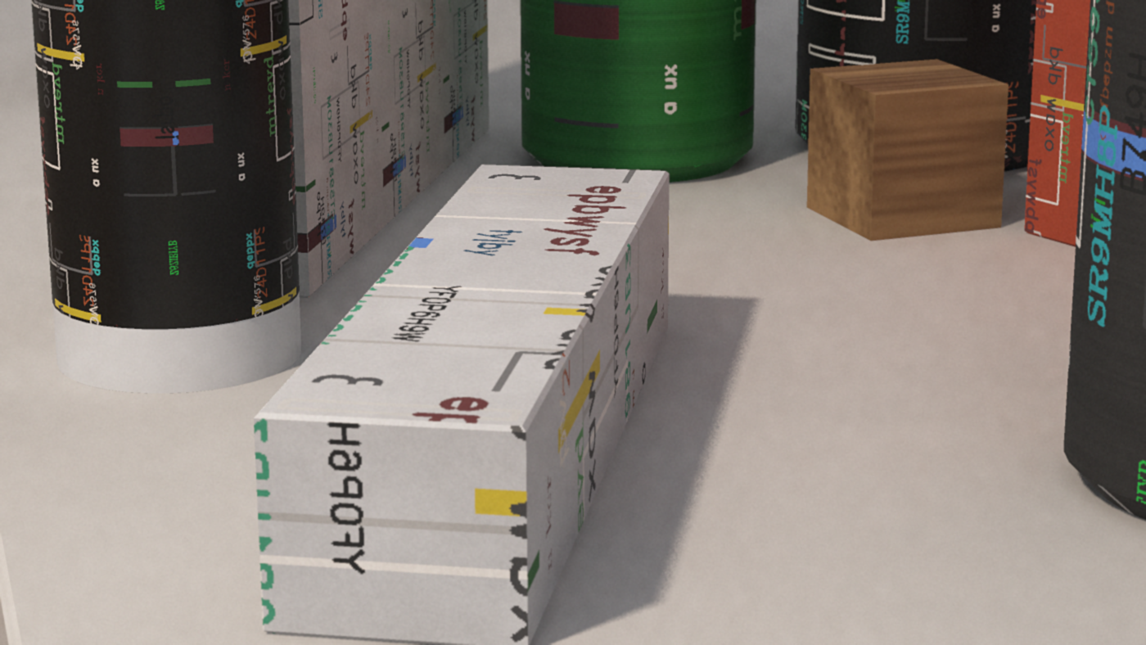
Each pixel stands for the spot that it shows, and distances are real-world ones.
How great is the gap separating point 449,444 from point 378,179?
28.1 cm

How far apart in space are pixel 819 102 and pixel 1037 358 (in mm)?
148

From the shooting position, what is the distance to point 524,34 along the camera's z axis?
0.731m

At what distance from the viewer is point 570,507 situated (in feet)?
1.437

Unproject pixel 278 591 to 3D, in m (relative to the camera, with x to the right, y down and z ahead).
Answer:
(-0.050, 0.046, 0.404)

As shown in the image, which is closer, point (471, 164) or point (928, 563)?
point (928, 563)

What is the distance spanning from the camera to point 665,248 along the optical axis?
0.563 meters

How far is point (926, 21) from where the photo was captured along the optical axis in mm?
714

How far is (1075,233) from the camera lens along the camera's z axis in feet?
2.128

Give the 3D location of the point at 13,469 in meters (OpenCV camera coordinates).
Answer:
(-0.115, 0.030, 0.485)

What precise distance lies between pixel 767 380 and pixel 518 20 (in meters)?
0.496

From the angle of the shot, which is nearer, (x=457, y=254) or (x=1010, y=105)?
(x=457, y=254)

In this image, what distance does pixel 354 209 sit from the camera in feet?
2.102

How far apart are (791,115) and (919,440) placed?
0.335 meters

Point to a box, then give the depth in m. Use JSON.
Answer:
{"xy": [464, 412], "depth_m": 0.395}

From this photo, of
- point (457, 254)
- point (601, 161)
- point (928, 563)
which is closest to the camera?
point (928, 563)

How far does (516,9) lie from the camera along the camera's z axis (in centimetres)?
103.9

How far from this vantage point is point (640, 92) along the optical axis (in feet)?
2.328
